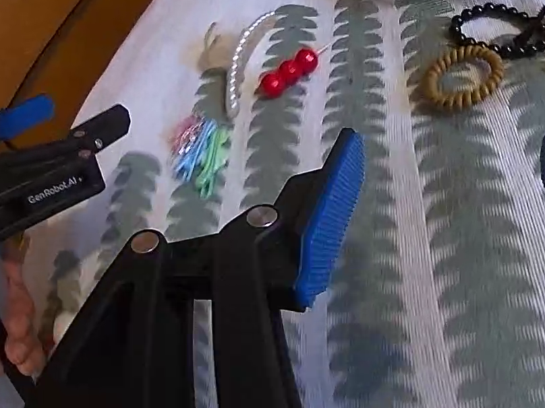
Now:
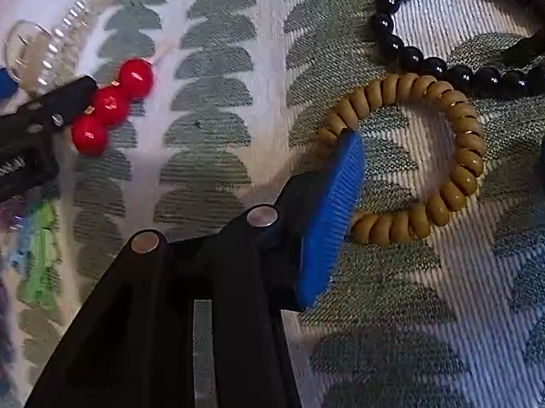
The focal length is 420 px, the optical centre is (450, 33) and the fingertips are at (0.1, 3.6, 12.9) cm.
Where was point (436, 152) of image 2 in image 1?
[482, 77]
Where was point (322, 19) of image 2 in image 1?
[423, 30]
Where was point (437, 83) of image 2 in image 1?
[482, 49]
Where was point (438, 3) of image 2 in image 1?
[482, 22]
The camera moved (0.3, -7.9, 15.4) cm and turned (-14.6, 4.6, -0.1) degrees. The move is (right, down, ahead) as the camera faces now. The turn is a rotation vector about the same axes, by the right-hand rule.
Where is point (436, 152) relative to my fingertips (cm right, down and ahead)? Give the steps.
In image 1: (482, 77)
Lens distortion: small
Without the rotation = (482, 77) rotated by (14.6, -4.6, 0.1) degrees = (448, -31)
Parallax in y = -31 - 152 = -183 px
Pixels from centre = -31 - 33 = -64 px
Depth = (focal length × move down - pixels from centre × move ahead) / parallax = (420 × (-7.9) - (-64) × 15.4) / (-183) = (-3318 - (-985.6)) / (-183) = -2332.4 / (-183) = 12.7 cm
Right of the camera = (x - centre x) × depth / focal length = (436 - 450) × 12.7 / 420 = -0.4 cm
Down from the camera = (y - centre y) × depth / focal length = (152 - 33) × 12.7 / 420 = 3.6 cm
Offset = (right, down, depth) - fingertips = (-0.4, 3.6, 12.7) - (0.1, 3.6, 12.9) = (-0.5, 0.0, -0.2) cm
Is that point where the fingertips would close? yes
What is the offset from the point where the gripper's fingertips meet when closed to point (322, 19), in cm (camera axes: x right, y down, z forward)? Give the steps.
In image 1: (423, 30)
Lens distortion: small
Without the rotation = (423, 30) rotated by (14.6, -4.6, 0.1) degrees = (387, -80)
Parallax in y = -80 - 19 = -99 px
Pixels from centre = -80 - 33 = -113 px
Depth = (focal length × move down - pixels from centre × move ahead) / parallax = (420 × (-7.9) - (-113) × 15.4) / (-99) = (-3318 - (-1740.2)) / (-99) = -1577.8 / (-99) = 15.9 cm
Right of the camera = (x - centre x) × depth / focal length = (322 - 450) × 15.9 / 420 = -4.8 cm
Down from the camera = (y - centre y) × depth / focal length = (19 - 33) × 15.9 / 420 = -0.5 cm
Offset = (right, down, depth) - fingertips = (-4.8, -0.5, 15.9) - (0.1, 3.6, 12.9) = (-4.9, -4.1, 3.0) cm
Is that point where the fingertips would close? no
